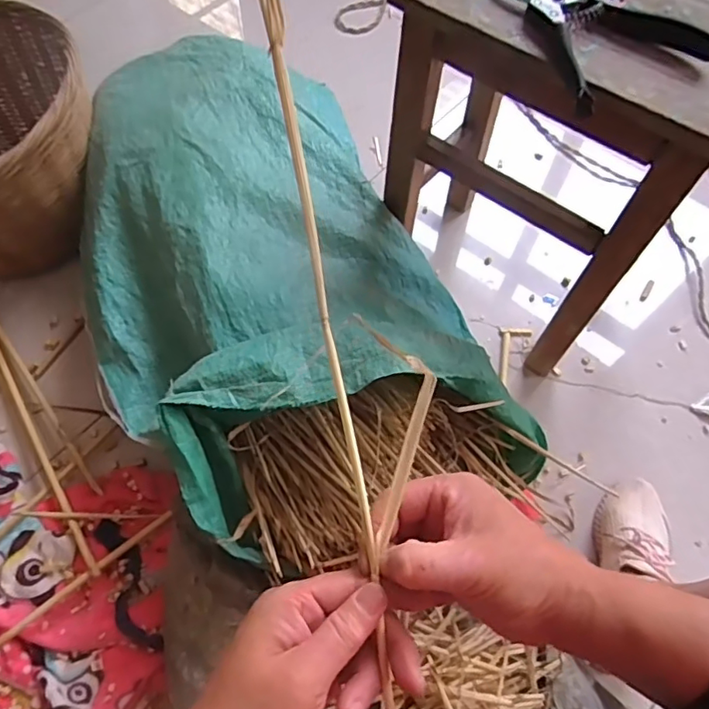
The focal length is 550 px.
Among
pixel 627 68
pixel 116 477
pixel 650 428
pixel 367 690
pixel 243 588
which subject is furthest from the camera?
pixel 650 428

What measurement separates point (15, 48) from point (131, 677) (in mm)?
973

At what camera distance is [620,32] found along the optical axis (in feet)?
1.695

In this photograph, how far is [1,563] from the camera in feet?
2.266

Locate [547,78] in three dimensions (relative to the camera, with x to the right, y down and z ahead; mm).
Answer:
(178, -254, 527)

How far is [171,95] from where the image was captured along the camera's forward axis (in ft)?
2.611

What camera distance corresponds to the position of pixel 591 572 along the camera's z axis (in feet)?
0.883

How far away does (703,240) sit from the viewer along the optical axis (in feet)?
3.266

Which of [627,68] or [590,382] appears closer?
[627,68]

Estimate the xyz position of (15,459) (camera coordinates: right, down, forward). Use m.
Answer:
(-0.483, 0.150, 0.774)

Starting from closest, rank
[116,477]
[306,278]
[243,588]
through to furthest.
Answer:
[243,588]
[306,278]
[116,477]

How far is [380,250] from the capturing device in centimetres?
74.2

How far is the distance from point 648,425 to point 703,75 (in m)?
0.502

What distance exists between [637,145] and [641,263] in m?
0.491

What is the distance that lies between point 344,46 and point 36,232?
2.675ft

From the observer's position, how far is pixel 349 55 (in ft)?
4.200

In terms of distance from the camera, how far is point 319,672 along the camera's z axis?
0.800ft

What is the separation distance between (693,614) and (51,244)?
93.9 centimetres

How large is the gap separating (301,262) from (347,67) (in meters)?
0.811

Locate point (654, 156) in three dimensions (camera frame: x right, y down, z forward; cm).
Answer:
(27.2, -18.0, 51.7)

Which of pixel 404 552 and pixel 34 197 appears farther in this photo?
pixel 34 197

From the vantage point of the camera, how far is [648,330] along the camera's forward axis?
2.961 feet

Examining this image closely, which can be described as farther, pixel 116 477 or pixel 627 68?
pixel 116 477
